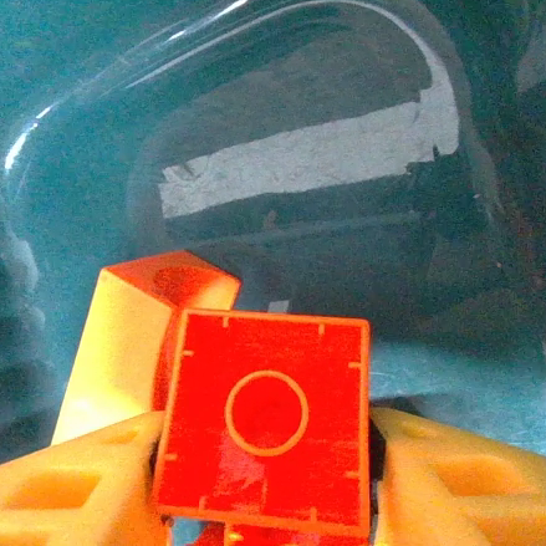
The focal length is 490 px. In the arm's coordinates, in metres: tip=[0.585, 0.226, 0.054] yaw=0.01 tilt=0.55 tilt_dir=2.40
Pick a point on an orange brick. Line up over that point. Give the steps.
Orange brick: pixel (265, 416)
Where the gripper would land: (268, 432)
Error right in the image ≈ 0.007 m
Error up in the image ≈ 0.010 m
Image right, in the arm's axes = (cos(yaw), sin(yaw)) = (cos(0.01), sin(0.01)) = (1.000, 0.010)
Image up, in the arm's axes = (-sin(yaw), cos(yaw)) = (-0.010, 1.000)
Move = error right · image right + error up · image up = 0.007 · (1.000, 0.010) + 0.010 · (-0.010, 1.000) = (0.007, 0.010) m
Target = tip + move = (0.585, 0.226) + (0.007, 0.010) = (0.592, 0.236) m
Length of the move = √(0.007² + 0.010²) = 0.012 m
Lined up before the move (within 0.02 m)? 0.012 < 0.02, so yes
